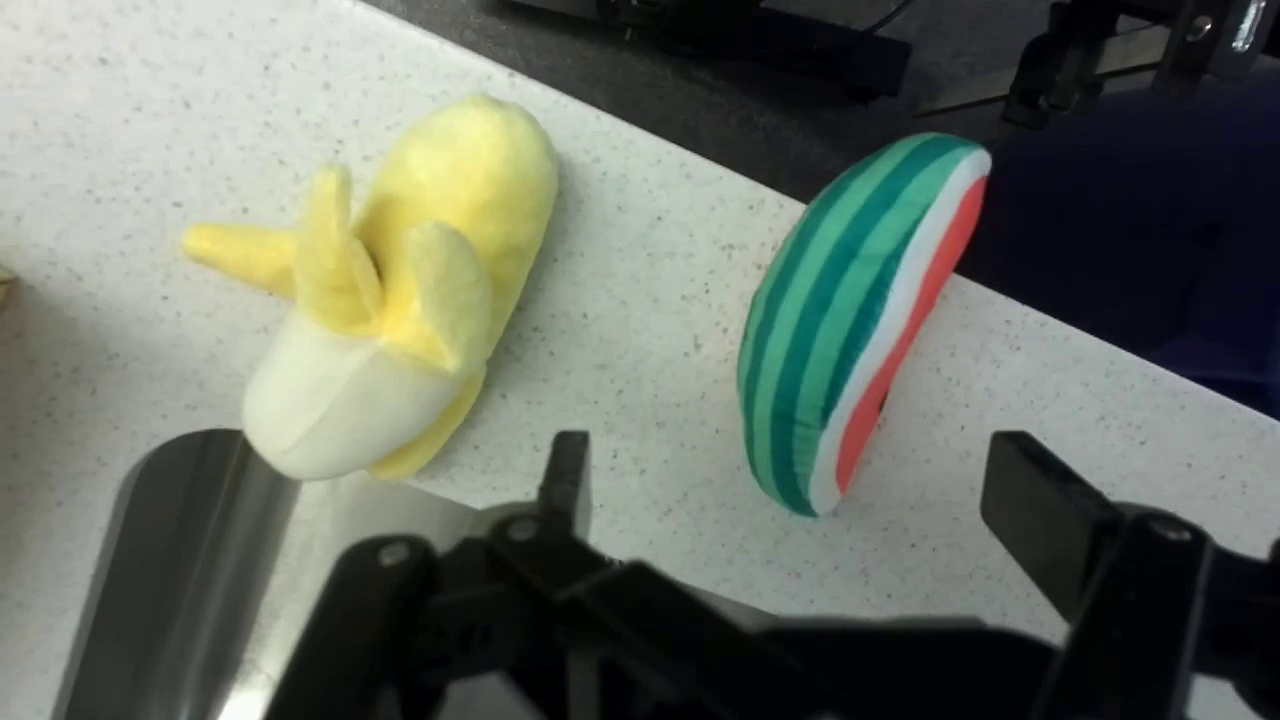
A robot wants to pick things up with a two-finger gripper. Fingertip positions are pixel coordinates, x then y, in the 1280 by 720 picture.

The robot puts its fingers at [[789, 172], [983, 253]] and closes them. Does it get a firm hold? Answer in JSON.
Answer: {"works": true}

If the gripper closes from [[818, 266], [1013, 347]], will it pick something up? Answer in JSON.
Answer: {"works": false, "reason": "finger_hits_object"}

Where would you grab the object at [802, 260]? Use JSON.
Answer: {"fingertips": [[726, 278], [926, 355]]}

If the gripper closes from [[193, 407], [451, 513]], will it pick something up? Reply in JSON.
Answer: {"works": false, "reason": "slips"}

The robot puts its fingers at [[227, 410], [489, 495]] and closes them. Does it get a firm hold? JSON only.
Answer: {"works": false, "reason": "slips"}

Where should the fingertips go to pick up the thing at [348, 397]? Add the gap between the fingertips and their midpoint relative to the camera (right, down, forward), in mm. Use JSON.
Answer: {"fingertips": [[236, 224], [549, 339]], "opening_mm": 87, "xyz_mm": [-66, -21, 199]}

